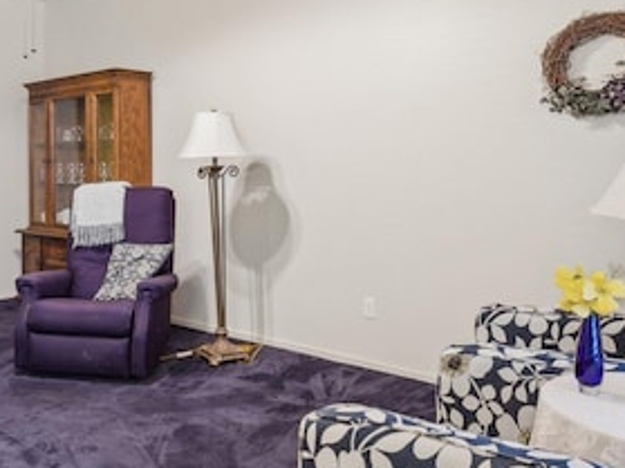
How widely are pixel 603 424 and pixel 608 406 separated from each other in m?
0.11

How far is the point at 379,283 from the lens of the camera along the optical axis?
3823 millimetres

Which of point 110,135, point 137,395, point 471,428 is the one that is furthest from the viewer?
point 110,135

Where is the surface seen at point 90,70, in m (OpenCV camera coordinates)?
(-1.82, -1.34, 5.13)

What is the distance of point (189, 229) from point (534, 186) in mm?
2290

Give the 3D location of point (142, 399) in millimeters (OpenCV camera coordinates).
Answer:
(-846, 808, 3242)

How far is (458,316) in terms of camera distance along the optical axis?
3583 millimetres

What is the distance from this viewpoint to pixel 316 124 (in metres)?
3.97

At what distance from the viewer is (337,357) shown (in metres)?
4.01

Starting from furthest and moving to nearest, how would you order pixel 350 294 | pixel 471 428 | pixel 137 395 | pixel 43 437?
pixel 350 294
pixel 137 395
pixel 43 437
pixel 471 428

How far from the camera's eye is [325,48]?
12.8ft

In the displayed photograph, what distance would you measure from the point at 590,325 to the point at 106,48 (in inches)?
168

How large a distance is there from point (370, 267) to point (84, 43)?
309 cm

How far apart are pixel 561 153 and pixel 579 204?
0.24 meters

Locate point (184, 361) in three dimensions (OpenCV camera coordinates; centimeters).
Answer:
(-77, 74, 391)

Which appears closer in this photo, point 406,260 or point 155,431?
point 155,431

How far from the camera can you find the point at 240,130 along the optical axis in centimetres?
431

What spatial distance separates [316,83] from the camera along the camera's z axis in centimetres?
395

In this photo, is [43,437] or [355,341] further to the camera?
[355,341]

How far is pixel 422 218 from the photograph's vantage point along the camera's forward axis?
12.0 feet

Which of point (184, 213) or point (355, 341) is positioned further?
point (184, 213)

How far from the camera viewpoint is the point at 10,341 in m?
4.16

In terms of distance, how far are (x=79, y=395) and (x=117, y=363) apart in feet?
0.86
